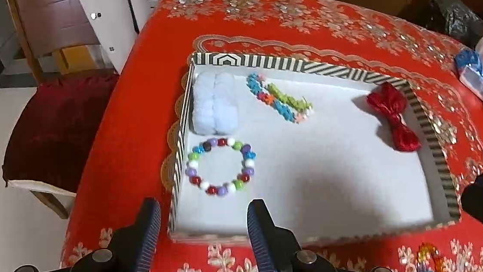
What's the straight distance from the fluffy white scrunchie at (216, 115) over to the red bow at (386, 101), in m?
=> 0.246m
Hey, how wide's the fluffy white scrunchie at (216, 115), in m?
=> 0.044m
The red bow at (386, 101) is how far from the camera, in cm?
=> 30.3cm
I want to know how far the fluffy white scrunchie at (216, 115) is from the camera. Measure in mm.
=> 269mm
